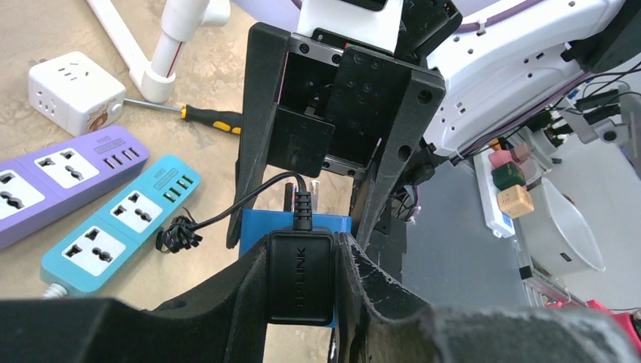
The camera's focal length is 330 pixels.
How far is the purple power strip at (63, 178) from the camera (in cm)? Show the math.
Actual span ≈ 5.7 cm
Edges: (46, 147), (78, 207)
Apparent span = √((78 - 46)² + (207 - 147)²) = 68 px
Distance = focal length · actual span / apparent span = 330 · 5.7 / 68 = 27.7 cm
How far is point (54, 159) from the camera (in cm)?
27.5
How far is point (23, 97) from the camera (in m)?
0.329
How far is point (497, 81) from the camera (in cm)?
41.6
